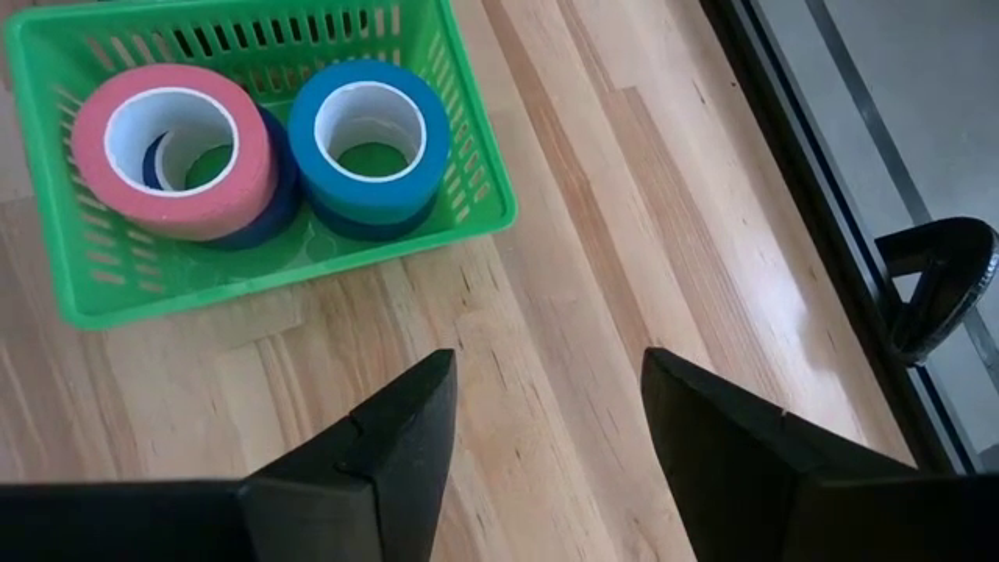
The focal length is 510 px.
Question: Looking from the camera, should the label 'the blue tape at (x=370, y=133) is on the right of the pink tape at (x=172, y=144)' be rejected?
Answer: no

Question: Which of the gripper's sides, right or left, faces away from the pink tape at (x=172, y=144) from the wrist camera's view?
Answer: right

